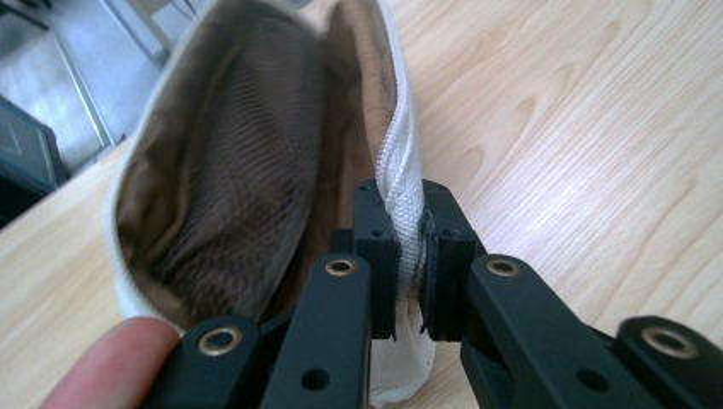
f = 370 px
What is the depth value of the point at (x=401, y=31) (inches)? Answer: That's 12.0 inches.
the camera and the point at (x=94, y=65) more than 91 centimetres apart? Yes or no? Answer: Yes.
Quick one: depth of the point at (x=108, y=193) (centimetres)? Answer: Depth: 30.0 centimetres.
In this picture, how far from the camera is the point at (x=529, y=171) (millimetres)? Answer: Roughly 208 millimetres from the viewpoint.
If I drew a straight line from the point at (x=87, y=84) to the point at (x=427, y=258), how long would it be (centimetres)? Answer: Around 220.4 centimetres, point to point.
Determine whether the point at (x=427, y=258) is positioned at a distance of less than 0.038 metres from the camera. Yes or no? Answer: No.
